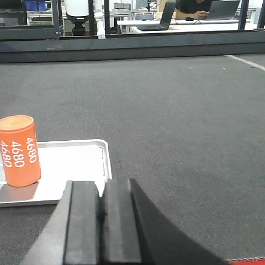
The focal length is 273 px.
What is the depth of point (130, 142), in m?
0.447
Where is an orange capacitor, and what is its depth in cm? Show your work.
Position in the image: (18, 150)
Edges: (13, 115), (22, 186)
Apparent size = √((22 - 13)² + (186 - 115)²) = 72 px
True size ≈ 9.0 cm
Depth = focal length · true size / apparent size = 273 · 9.0 / 72 = 34.1 cm
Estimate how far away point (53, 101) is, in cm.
64.7
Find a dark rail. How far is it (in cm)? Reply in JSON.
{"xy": [87, 52], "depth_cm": 101.8}
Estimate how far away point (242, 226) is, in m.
0.279
